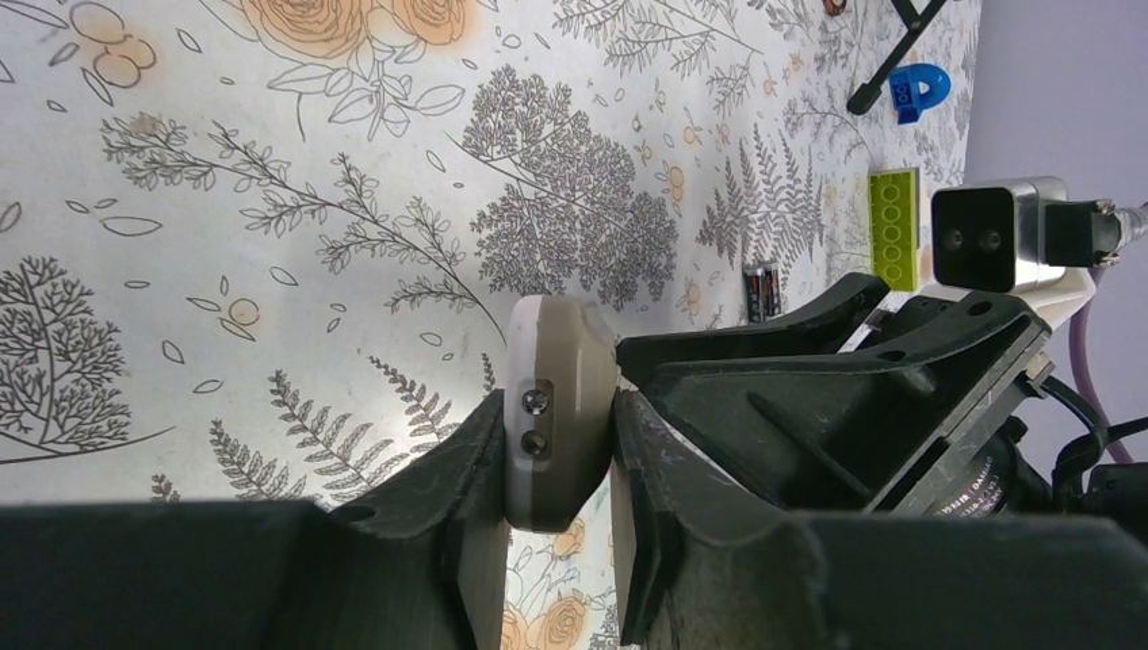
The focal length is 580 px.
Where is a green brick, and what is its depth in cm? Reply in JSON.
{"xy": [895, 199], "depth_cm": 45.4}
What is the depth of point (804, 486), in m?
0.193
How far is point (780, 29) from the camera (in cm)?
34.6
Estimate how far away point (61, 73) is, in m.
0.128
